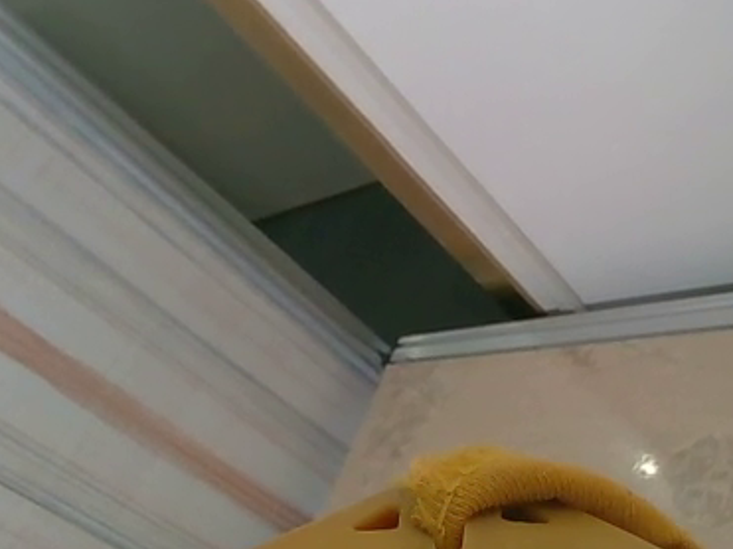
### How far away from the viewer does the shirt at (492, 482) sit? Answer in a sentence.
From the lens, the shirt at (492, 482) is about 8.2 cm away.

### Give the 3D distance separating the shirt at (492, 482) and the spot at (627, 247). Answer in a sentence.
The distance separating the shirt at (492, 482) and the spot at (627, 247) is roughly 80.4 cm.

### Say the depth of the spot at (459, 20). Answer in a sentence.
The spot at (459, 20) lies at roughly 68.3 cm from the camera.

